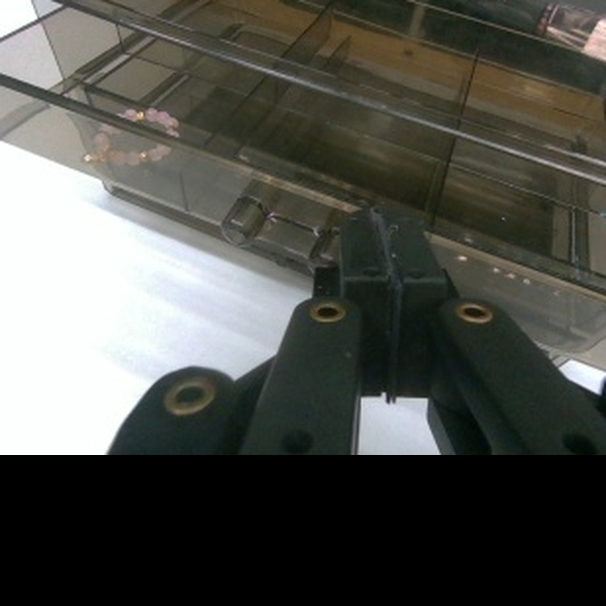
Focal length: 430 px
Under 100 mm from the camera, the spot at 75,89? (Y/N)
N.
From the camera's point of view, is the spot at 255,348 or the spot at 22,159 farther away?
spot at 22,159
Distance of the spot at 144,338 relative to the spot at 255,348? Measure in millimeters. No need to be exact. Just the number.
47
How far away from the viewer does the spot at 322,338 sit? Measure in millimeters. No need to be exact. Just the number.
67
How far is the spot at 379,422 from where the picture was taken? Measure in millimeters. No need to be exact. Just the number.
169
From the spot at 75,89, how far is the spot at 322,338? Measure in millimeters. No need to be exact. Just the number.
154
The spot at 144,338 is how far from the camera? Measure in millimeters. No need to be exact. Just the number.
184
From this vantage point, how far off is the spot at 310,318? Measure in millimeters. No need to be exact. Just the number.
72
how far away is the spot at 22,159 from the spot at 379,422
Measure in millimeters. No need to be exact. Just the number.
225
